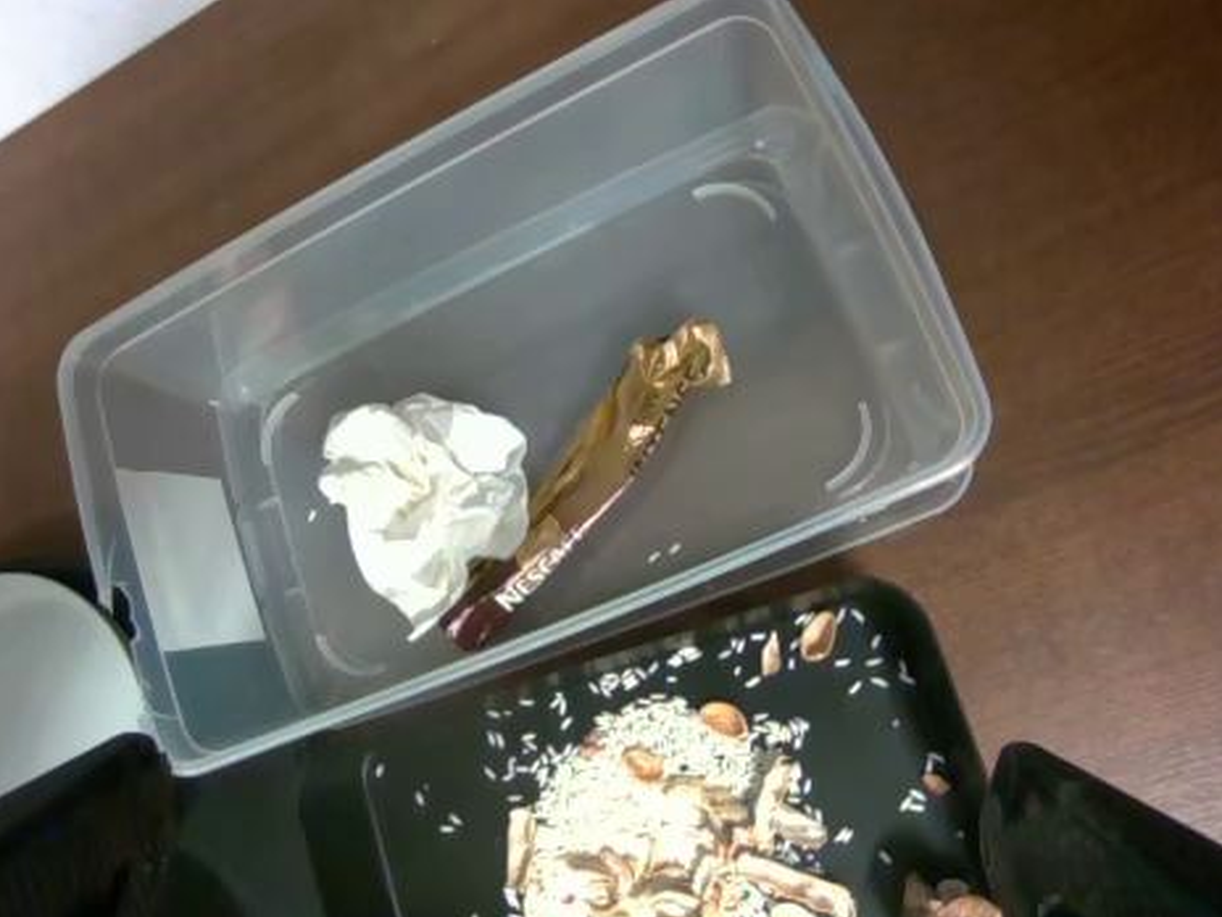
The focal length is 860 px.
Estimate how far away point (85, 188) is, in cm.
49.9
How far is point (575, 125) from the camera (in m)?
0.33
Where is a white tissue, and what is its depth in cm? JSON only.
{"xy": [425, 480], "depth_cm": 35.5}
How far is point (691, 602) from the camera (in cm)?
36.2
